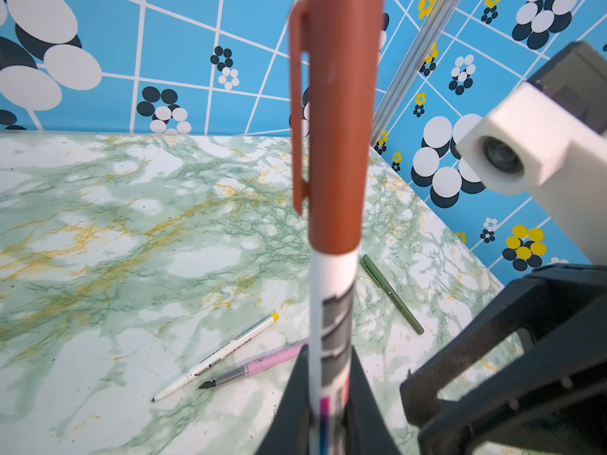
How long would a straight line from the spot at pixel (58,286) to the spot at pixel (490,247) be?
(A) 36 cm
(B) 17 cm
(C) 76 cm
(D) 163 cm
(C)
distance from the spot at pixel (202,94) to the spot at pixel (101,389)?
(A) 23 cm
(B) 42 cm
(B)
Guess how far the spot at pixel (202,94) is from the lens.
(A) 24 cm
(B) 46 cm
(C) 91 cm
(B)
